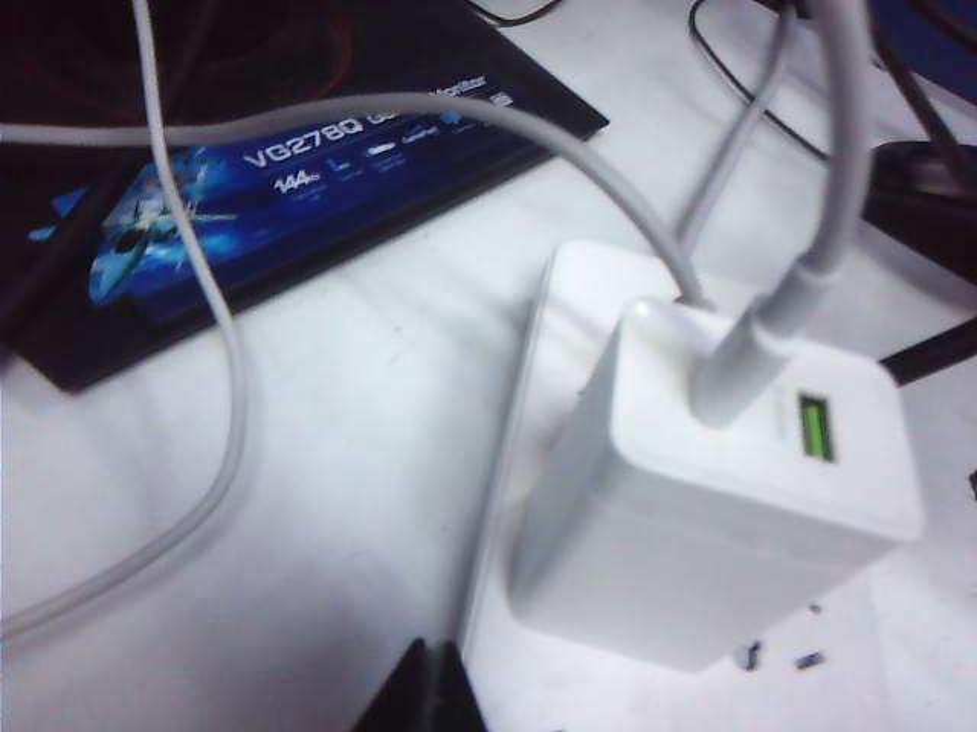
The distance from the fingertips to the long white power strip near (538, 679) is 2.0 inches.
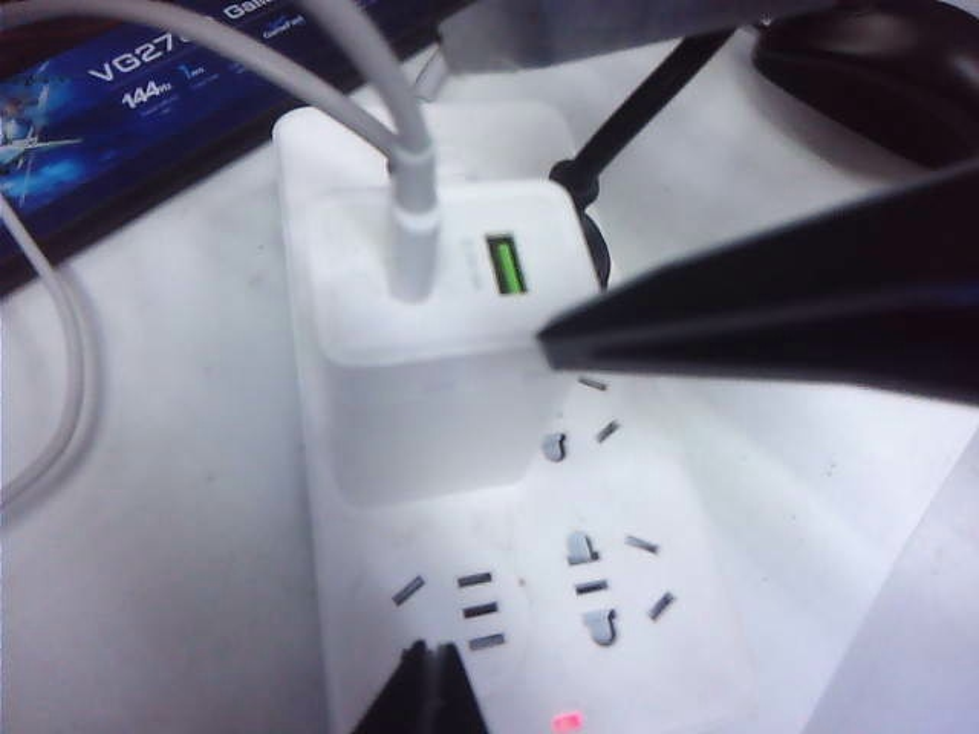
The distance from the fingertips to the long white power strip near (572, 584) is 2.6 inches.
